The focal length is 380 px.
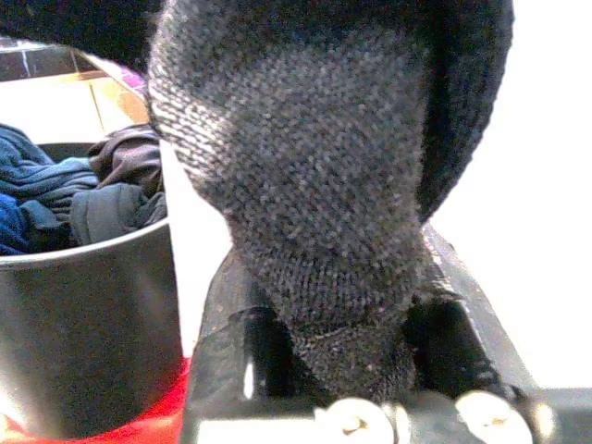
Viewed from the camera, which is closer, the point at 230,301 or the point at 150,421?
the point at 230,301

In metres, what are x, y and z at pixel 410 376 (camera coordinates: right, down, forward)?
(0.020, 0.027, 0.064)

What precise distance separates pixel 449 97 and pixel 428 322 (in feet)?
0.117

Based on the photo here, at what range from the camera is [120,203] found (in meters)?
0.342

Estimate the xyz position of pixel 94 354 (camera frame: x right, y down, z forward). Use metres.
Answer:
(-0.184, 0.129, 0.350)

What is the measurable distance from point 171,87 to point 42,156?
0.501m

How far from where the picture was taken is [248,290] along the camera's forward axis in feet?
0.205

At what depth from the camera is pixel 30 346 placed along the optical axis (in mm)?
321

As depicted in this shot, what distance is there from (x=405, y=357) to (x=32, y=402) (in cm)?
43.6

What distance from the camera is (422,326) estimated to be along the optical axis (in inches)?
2.45

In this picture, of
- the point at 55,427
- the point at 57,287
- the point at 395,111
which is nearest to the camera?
the point at 395,111

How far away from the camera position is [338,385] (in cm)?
6.1

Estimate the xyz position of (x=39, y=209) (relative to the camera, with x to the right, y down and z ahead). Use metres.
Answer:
(-0.249, -0.008, 0.371)

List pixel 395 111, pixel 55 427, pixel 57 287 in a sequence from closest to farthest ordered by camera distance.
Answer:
1. pixel 395 111
2. pixel 57 287
3. pixel 55 427

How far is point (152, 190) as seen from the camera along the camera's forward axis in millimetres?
373

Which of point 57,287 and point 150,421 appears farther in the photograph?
point 150,421

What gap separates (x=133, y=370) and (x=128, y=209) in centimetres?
17.3

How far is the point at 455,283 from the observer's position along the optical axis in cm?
6.4

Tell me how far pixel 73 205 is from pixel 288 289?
352mm

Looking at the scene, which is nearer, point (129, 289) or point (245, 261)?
point (245, 261)

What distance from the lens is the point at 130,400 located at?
40.9 centimetres

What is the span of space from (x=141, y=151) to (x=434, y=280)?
371mm

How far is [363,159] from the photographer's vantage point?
54 mm
